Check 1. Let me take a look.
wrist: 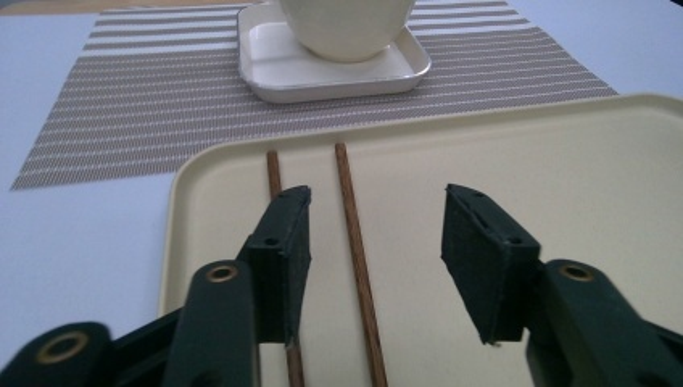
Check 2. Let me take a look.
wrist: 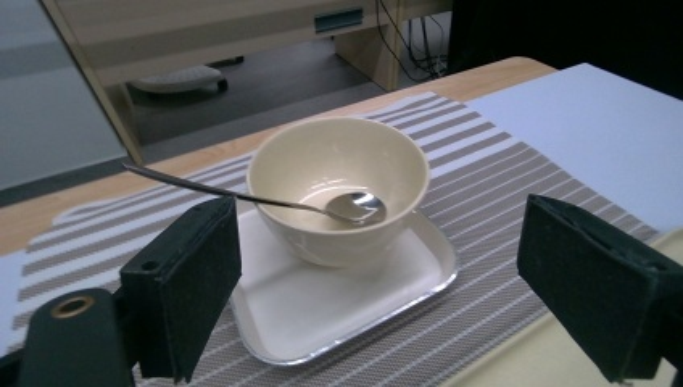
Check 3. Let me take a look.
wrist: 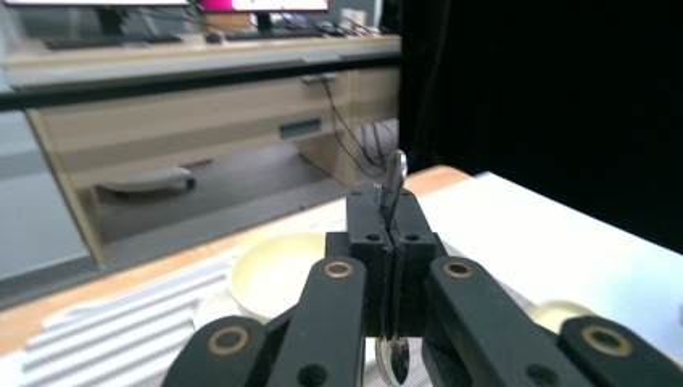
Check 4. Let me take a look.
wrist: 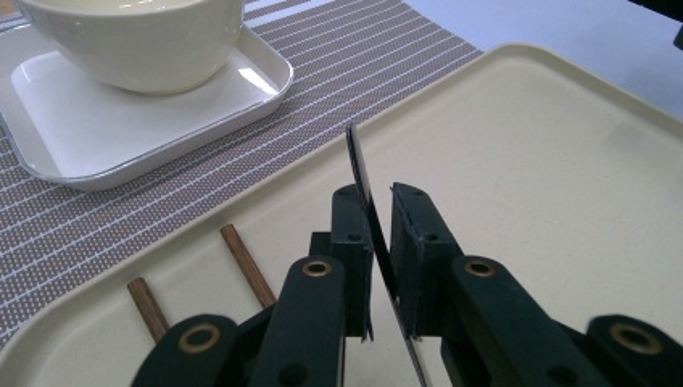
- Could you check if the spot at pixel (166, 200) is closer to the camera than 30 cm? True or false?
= true
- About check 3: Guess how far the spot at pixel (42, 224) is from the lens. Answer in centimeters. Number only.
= 115.8
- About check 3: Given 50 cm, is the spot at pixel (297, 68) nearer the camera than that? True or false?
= false
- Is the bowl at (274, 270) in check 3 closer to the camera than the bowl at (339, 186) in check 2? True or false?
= false
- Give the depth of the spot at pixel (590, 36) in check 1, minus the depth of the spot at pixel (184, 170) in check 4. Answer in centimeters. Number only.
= 17.7
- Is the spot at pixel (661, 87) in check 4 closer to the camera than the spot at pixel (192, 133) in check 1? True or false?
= false
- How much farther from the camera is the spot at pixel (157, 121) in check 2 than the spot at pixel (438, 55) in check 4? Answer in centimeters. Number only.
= 126.7
